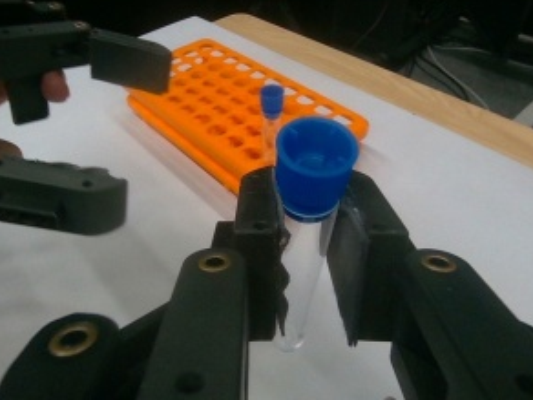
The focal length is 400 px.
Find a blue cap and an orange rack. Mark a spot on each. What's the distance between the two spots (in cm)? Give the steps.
Blue cap: pixel (316, 147), depth ≈ 6.9 cm
Orange rack: pixel (203, 114), depth ≈ 36.5 cm
Difference across the image ≈ 8.5 cm
Depth difference = 36.5 - 6.9 = 29.6 cm
Total distance = √(difference across the image² + depth difference²) = √(8.5² + 29.6²) = 30.8 cm
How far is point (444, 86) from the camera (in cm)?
163.9
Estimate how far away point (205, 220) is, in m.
0.336
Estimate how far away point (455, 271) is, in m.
0.064
